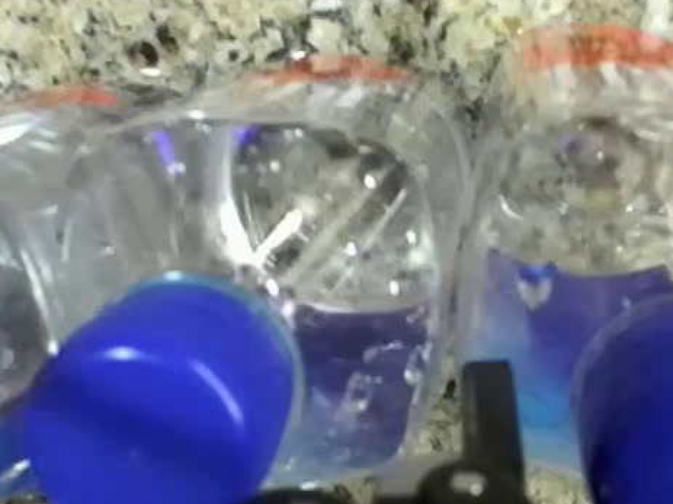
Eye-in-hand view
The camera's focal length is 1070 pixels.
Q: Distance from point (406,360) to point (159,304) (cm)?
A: 5.0 cm
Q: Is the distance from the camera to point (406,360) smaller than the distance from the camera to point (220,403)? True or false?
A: False
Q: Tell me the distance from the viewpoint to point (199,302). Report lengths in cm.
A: 14.3 cm
